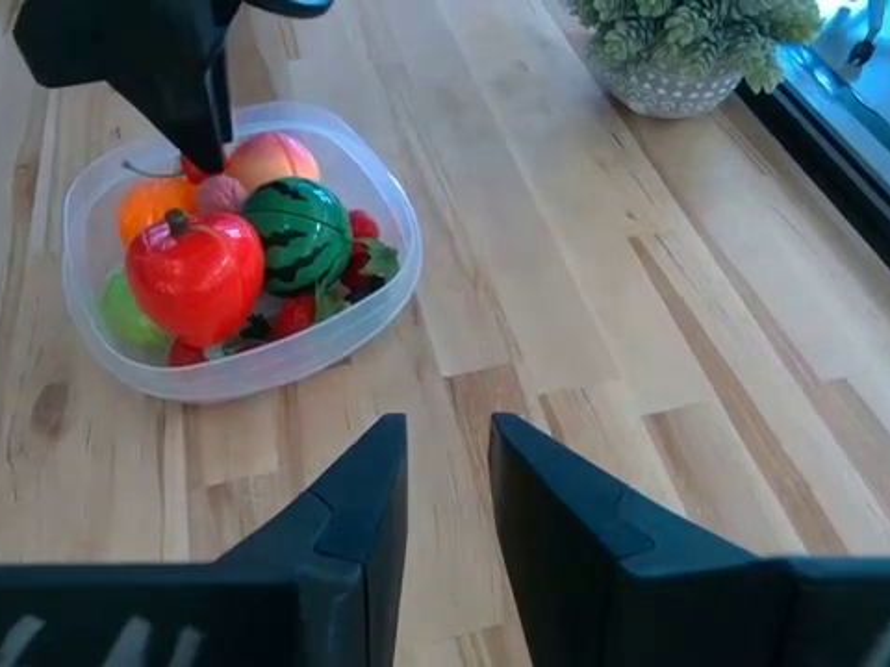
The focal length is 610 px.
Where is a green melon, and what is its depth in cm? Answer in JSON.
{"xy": [295, 212], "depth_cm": 28.6}
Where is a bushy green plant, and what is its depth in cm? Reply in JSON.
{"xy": [703, 37], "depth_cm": 34.7}
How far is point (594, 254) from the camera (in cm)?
36.1
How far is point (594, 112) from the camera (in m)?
0.437
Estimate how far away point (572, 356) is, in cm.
32.1
